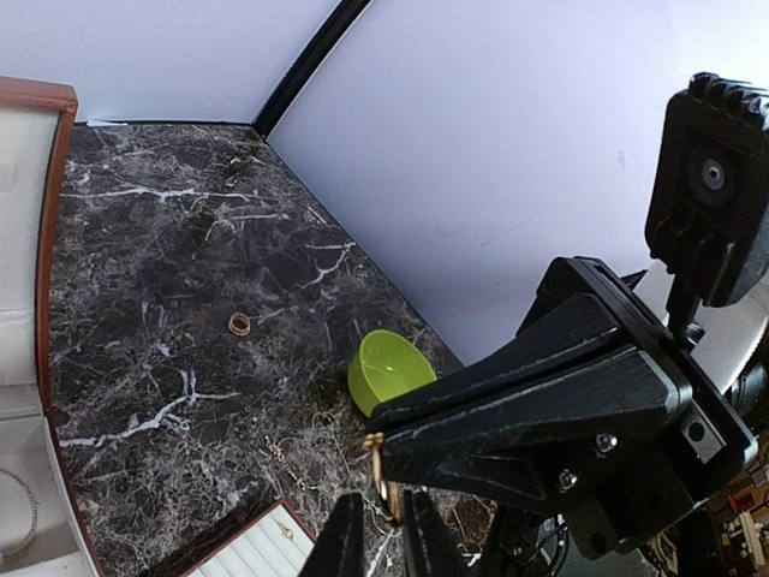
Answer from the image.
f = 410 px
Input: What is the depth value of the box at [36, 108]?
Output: Approx. 109 mm.
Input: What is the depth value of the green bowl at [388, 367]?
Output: Approx. 471 mm.
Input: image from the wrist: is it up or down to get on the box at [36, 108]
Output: Up.
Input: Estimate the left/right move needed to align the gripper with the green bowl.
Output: Right by 12 mm.
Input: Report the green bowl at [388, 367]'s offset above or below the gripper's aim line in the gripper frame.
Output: Down by 185 mm.
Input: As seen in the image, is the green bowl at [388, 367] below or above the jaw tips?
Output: Above.
